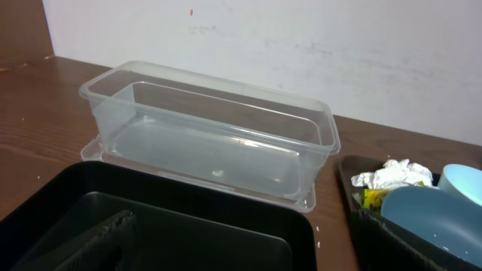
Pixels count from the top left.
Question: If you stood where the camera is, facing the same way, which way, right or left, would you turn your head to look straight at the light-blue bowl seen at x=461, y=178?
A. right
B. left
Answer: A.

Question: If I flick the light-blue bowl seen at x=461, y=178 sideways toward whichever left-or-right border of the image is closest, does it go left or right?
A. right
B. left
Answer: A.

